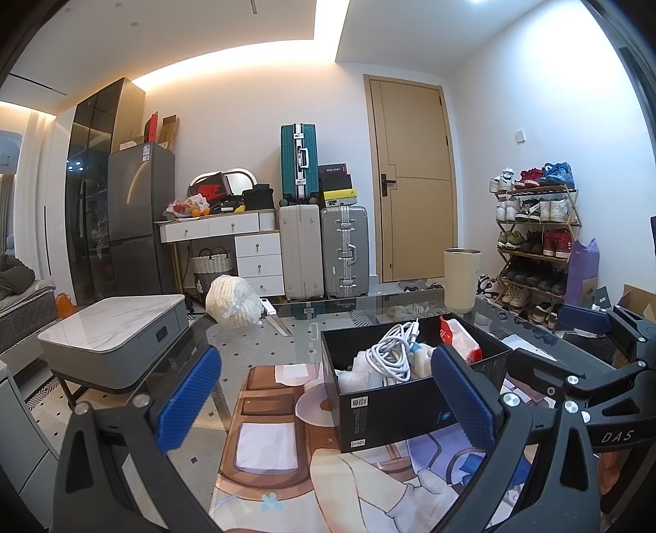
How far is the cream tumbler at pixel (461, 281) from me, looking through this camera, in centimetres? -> 45.3 cm
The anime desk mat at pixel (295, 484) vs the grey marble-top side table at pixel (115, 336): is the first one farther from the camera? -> no
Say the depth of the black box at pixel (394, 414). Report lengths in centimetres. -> 17.5 cm
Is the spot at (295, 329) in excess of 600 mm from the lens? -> no
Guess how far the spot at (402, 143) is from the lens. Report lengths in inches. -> 84.2 in
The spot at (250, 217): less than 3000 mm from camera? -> yes
